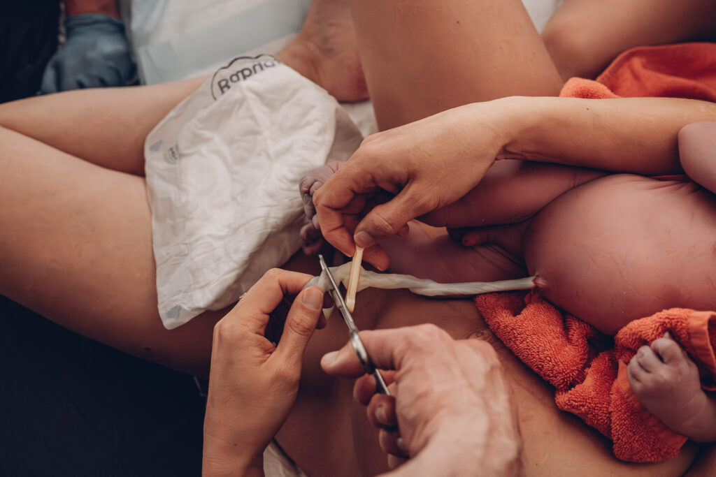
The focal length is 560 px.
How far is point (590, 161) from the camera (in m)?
0.36
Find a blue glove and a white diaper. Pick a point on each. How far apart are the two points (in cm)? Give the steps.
Blue glove: pixel (90, 56), depth: about 58.3 cm
White diaper: pixel (235, 179), depth: about 43.8 cm
Difference in the image plane: about 23.2 cm
Depth difference = 58.3 - 43.8 = 14.5 cm
Distance = sqrt(difference in the image plane^2 + depth difference^2) = sqrt(23.2^2 + 14.5^2) = 27.4 cm
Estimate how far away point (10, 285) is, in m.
0.40
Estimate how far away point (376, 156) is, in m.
0.33
